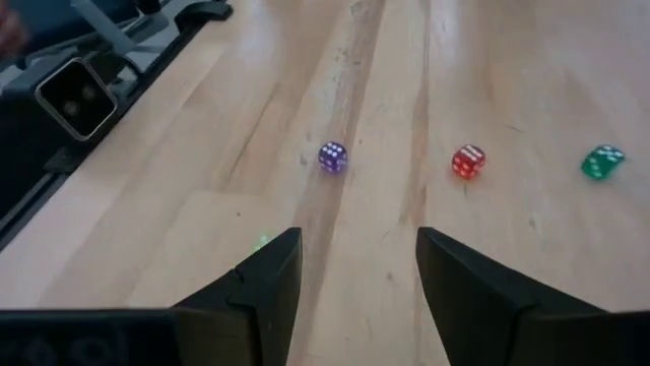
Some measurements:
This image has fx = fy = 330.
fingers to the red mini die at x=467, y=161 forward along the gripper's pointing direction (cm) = 8.8
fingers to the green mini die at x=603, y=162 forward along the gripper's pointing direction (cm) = 8.0
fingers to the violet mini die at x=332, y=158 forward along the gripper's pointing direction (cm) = 9.7
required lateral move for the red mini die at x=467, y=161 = right
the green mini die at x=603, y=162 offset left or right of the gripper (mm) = right 144
